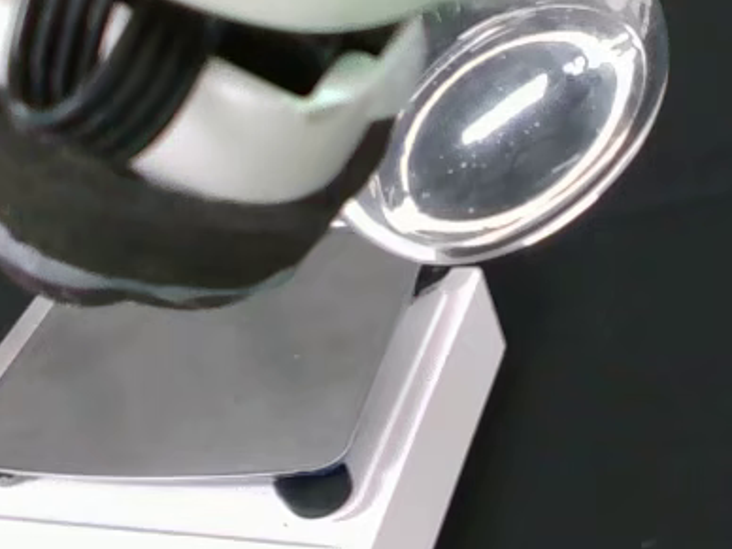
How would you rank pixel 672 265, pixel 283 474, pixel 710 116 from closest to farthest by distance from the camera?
pixel 283 474
pixel 672 265
pixel 710 116

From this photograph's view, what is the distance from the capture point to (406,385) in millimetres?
450

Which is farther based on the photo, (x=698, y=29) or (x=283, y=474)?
(x=698, y=29)

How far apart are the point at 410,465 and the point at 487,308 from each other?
0.10 meters

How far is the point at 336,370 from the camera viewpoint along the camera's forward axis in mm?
444

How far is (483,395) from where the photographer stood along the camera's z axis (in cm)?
49.9

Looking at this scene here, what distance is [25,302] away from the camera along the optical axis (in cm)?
68.2

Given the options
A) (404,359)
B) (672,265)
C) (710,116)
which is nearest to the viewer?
(404,359)

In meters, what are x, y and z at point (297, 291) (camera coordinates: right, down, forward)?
(-0.029, 0.007, 0.495)

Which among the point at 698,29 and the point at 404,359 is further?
the point at 698,29

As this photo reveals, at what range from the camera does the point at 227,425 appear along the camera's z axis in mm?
435

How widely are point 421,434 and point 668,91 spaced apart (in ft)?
1.04

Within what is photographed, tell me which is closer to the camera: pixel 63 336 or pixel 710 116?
pixel 63 336

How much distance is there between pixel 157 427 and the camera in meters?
0.45

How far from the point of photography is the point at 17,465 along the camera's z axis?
1.473 ft

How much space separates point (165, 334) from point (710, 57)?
0.37m

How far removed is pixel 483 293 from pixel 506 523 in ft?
0.34

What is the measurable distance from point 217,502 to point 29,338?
0.14m

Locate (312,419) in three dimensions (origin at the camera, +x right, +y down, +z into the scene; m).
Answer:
(-0.020, 0.054, 0.424)

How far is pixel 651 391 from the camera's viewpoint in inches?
19.13

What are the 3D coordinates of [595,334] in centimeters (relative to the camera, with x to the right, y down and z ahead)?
(10.5, 2.8, 52.3)

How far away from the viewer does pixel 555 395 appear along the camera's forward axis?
1.643ft
